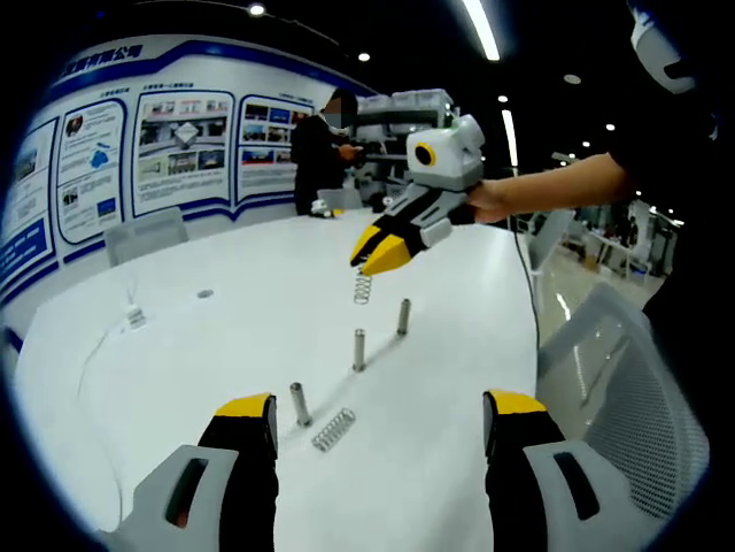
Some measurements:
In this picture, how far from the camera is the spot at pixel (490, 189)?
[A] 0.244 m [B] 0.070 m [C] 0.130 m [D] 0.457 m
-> [A]
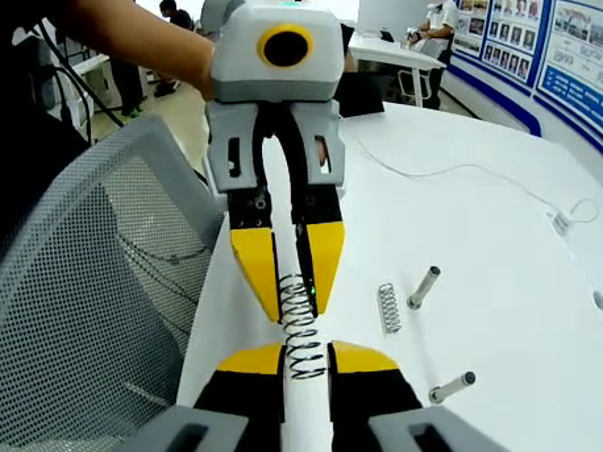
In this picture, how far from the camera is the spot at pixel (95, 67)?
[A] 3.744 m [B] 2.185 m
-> [B]
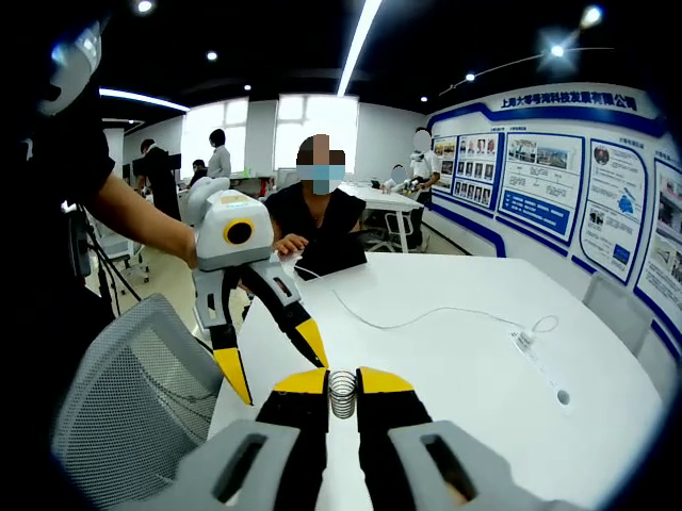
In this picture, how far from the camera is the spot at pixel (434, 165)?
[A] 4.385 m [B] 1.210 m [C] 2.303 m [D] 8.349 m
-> [C]
